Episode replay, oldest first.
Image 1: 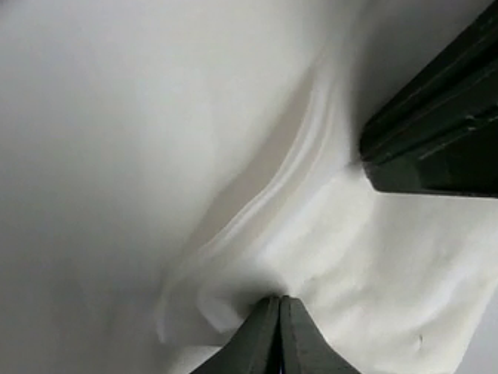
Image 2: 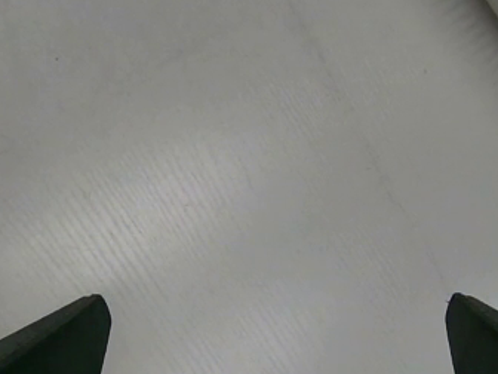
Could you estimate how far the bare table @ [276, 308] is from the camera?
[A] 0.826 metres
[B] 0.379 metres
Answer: B
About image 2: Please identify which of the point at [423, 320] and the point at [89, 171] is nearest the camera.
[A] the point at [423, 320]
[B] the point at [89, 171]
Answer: B
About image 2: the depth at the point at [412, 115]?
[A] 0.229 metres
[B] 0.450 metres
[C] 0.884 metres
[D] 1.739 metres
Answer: B
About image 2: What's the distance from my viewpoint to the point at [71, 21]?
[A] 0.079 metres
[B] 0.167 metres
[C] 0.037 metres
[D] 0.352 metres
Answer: D
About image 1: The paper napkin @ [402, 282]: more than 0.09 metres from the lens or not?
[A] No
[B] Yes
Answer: B
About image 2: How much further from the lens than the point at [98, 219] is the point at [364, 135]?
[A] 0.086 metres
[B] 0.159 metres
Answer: A
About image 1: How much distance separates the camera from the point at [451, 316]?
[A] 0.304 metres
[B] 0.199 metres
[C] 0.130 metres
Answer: B
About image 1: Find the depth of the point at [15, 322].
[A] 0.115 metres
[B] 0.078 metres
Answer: A
